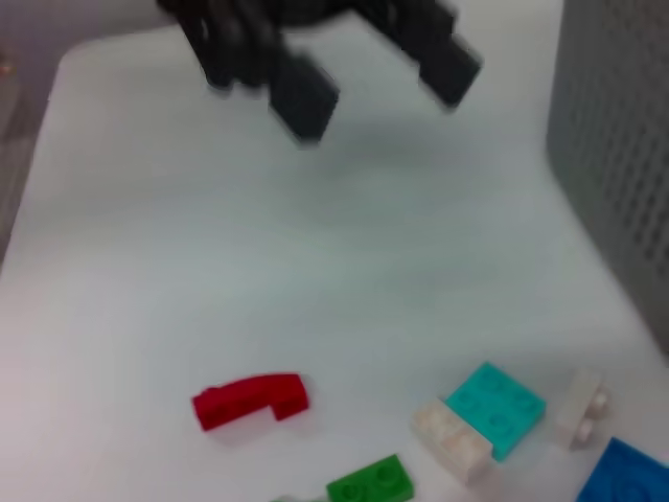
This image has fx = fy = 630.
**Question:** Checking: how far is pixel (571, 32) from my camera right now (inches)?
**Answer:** 11.9

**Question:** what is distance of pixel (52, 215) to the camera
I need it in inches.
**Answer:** 14.7

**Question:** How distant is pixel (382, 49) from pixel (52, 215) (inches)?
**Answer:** 10.3

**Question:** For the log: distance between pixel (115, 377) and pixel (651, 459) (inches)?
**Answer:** 8.8

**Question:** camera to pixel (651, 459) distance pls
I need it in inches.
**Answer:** 9.1

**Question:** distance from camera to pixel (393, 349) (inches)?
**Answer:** 11.4

